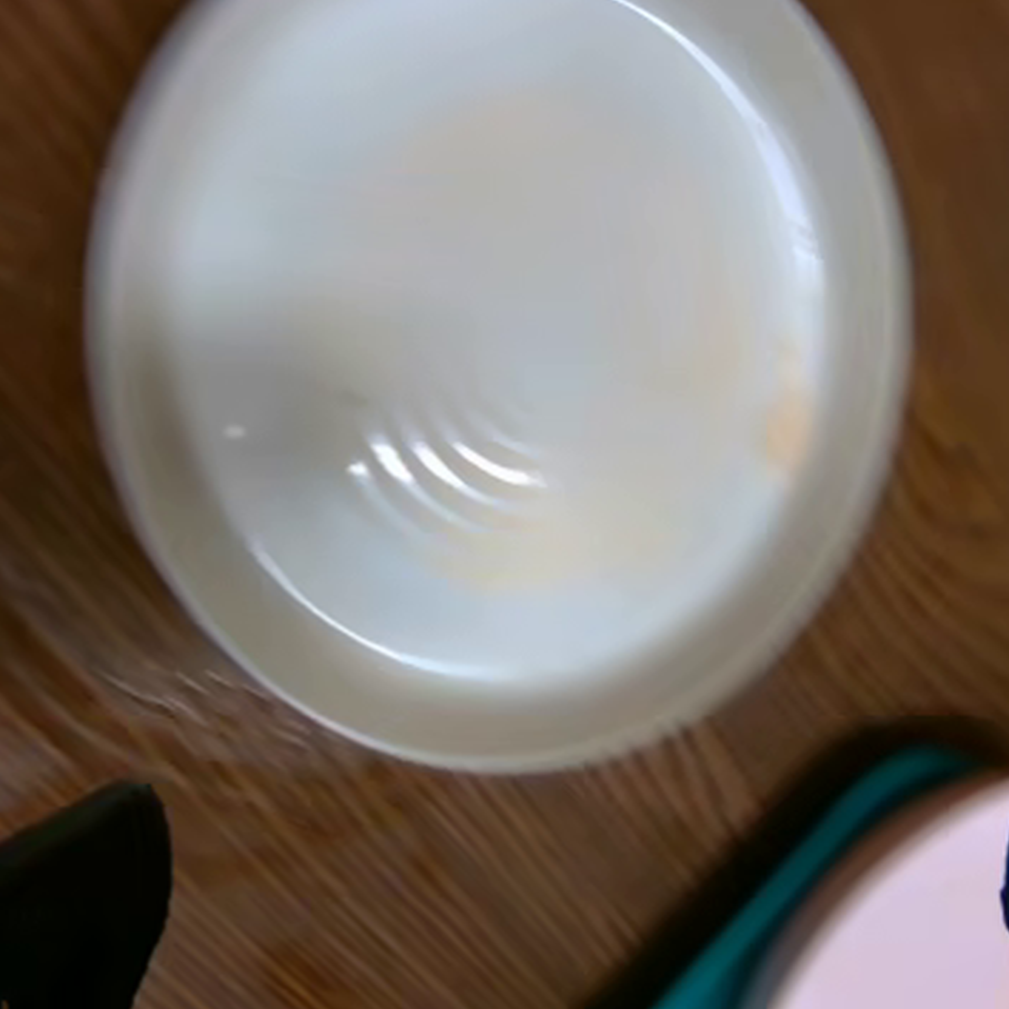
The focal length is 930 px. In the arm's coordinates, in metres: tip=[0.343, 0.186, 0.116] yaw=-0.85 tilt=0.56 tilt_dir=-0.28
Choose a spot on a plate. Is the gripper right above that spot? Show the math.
Plate: at (500, 252)
Going straight down, the gripper lands at: (323, 574)
Error right in the image: about 0.042 m
Error up in the image: about 0.070 m
Image right, in the arm's axes = (cos(yaw), sin(yaw)) = (cos(-0.85), sin(-0.85)) = (0.660, -0.751)
Image up, in the arm's axes = (-sin(yaw), cos(yaw)) = (0.751, 0.660)
Move = error right * image right + error up * image up = 0.042 * (0.660, -0.751) + 0.070 * (0.751, 0.660) = (0.080, 0.015) m
Goal = tip + move = (0.343, 0.186) + (0.080, 0.015) = (0.423, 0.201) m
Distance to move = sqrt(0.080^2 + 0.015^2) = 0.081 m
Lined up (within 0.02 m)? 0.081 >= 0.02, so no
